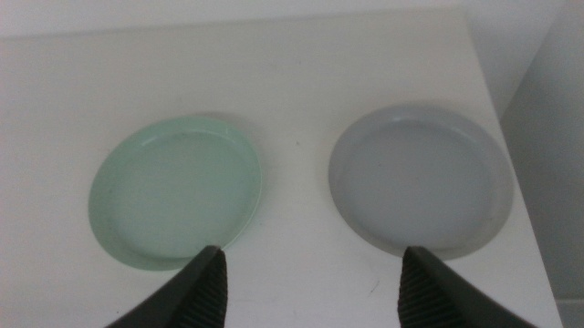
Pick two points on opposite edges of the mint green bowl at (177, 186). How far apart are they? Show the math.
True size ≈ 18.9 cm
Edge pixels: (92, 230), (255, 155)
Apparent size = √((255 − 92)² + (230 − 155)²) = 179 px
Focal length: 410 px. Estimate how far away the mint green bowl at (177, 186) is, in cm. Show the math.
Depth = focal length × true size ÷ apparent size = 410 × 18.9 ÷ 179 = 43.3 cm
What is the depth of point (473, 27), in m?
0.608
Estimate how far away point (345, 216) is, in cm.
42.2
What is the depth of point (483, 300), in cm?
8.5
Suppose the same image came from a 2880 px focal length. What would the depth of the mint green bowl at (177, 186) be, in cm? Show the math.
Depth = focal length × true size ÷ apparent size = 2880 × 18.9 ÷ 179 = 304.1 cm
